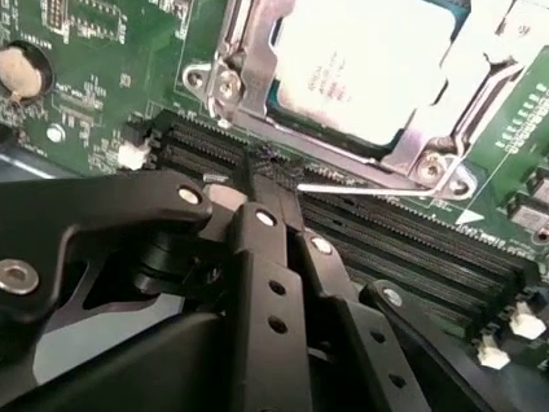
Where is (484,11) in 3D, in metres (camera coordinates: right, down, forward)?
(0.053, -0.050, 0.137)

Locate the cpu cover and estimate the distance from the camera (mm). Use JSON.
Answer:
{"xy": [258, 0], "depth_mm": 148}

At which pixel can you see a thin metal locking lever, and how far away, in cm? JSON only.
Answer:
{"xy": [365, 189], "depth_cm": 18.0}

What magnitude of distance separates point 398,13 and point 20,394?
126 millimetres

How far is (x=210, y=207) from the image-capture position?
116 mm

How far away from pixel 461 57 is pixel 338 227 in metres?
0.07

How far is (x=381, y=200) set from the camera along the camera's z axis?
0.603 feet

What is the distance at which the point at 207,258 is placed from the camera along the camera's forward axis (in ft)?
0.37

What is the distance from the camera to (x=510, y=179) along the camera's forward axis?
0.17m

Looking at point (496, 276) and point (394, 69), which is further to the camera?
point (496, 276)

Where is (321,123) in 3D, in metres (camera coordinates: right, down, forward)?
(0.014, -0.026, 0.163)

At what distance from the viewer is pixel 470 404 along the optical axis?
0.10 m

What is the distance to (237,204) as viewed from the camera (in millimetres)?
131

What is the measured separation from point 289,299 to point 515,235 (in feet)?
0.38

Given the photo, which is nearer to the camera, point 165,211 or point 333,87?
point 165,211

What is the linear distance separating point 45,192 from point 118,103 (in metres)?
0.11

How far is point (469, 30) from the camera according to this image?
140mm

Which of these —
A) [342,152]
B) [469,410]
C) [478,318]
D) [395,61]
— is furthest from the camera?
[478,318]

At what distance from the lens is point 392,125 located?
15.9cm
